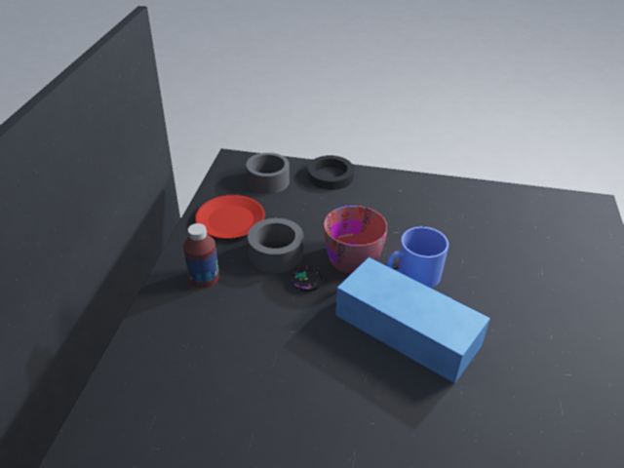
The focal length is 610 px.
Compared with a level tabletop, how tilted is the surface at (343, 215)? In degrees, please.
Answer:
87°
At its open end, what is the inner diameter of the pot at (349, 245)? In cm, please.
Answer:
11.5 cm
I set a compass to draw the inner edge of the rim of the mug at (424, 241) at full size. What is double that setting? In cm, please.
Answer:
7.9 cm
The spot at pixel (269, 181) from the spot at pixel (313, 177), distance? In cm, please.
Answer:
10.3 cm
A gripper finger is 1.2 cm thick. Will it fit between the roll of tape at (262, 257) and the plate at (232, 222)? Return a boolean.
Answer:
true
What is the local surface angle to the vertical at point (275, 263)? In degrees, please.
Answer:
0°
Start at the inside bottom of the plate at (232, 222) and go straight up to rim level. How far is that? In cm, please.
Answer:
1.0 cm
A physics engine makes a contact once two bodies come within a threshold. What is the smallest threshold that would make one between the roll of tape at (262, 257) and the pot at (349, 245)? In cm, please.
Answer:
4.0 cm
